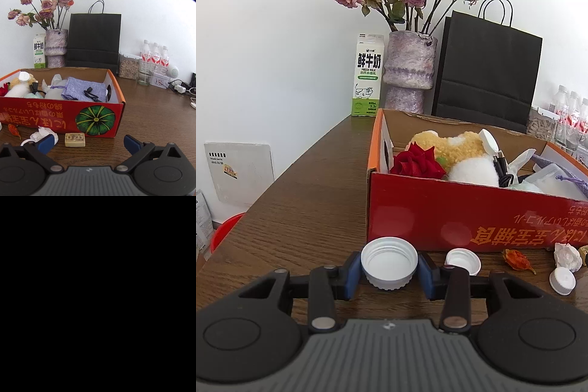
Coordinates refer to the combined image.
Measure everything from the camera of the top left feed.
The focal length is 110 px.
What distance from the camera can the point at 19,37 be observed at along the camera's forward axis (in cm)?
58.4

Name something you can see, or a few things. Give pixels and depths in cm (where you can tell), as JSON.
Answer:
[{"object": "seed jar", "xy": [128, 67], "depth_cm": 52.8}, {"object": "dried red pod", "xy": [13, 129], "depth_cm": 15.6}, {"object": "black paper bag", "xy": [94, 40], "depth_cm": 49.1}, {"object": "purple vase", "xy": [56, 48], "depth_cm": 51.0}, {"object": "box", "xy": [44, 108], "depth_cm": 15.3}, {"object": "crumpled tissue", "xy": [43, 133]}]

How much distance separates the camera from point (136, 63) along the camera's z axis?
51.2cm

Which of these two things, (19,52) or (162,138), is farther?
(19,52)

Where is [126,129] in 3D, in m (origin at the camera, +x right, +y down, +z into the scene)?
(0.057, 0.061, 0.212)

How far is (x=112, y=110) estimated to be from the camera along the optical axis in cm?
15.6

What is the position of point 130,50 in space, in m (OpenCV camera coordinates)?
(0.187, -0.274, 0.585)

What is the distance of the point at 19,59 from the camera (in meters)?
0.663

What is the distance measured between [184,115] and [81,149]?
0.342 metres

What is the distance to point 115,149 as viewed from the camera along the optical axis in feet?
0.544

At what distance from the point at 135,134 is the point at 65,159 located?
0.134 meters

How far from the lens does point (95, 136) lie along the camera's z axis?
182 mm

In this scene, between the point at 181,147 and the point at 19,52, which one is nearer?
the point at 181,147

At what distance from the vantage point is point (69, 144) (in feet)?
0.511

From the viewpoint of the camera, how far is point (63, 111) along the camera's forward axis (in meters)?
0.156

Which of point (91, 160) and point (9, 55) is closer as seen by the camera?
point (91, 160)

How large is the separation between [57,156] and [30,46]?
0.772 meters

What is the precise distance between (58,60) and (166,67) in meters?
0.605
